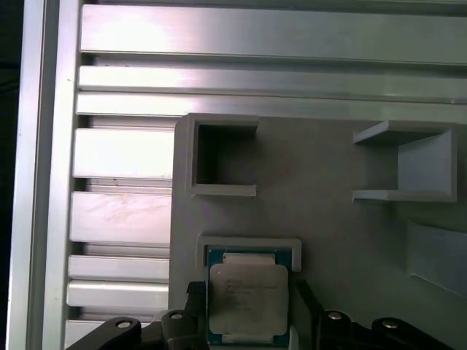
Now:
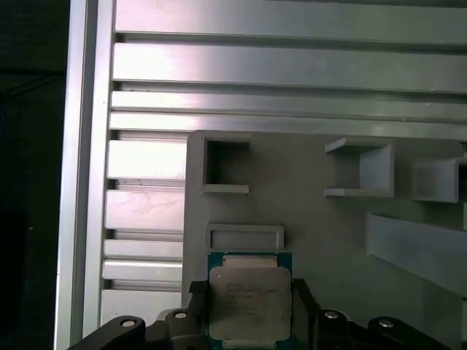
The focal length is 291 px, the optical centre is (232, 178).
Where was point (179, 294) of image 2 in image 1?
hidden
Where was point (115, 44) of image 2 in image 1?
[84, 6]
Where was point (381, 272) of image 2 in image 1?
[427, 299]
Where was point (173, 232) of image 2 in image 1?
[157, 245]
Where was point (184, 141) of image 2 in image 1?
[171, 130]
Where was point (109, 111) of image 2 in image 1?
[77, 91]
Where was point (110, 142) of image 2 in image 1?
[77, 131]
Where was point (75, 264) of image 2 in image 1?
[31, 286]
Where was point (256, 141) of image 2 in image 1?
[264, 128]
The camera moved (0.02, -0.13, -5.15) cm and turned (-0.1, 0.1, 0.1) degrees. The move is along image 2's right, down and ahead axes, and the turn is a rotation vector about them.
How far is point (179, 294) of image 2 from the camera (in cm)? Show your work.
In image 1: hidden, so can't triangulate
Depth by eye ≈ 22.8 cm
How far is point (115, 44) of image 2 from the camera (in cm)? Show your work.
In image 1: (84, 6)
Lens distortion: small
With the camera's turn undone = (84, 6) rotated by (0.1, -0.1, -0.1) degrees = (83, 5)
Shift in y = 5 - 44 = -39 px
Pixels from centre = 5 - 178 = -173 px
Depth = (focal length × move down - pixels from centre × move ahead) / shift = (291 × (-0.13) - (-173) × (-5.15)) / (-39) = (-37.83 - 890.95) / (-39) = -928.78 / (-39) = 23.8 cm
